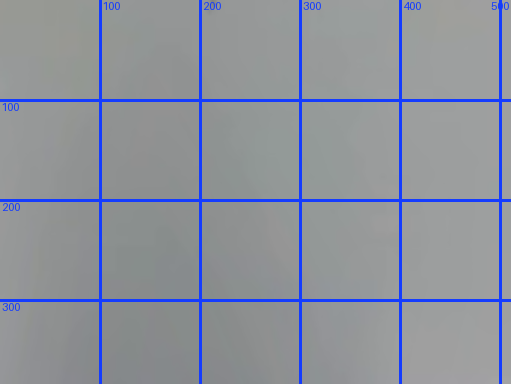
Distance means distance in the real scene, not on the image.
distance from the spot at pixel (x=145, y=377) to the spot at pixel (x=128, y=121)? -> 12.9 cm
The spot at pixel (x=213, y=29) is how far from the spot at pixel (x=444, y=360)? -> 20.5 cm
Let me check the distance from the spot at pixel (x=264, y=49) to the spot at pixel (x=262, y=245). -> 10.7 cm
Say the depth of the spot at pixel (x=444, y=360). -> 47.9 cm
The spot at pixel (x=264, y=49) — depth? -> 54.5 cm
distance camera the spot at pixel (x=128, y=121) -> 53.2 cm
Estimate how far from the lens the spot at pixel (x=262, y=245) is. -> 50.3 cm
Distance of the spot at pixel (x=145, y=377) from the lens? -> 48.1 cm
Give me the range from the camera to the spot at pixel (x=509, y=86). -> 53.0 cm
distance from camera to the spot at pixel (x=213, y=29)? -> 55.1 cm
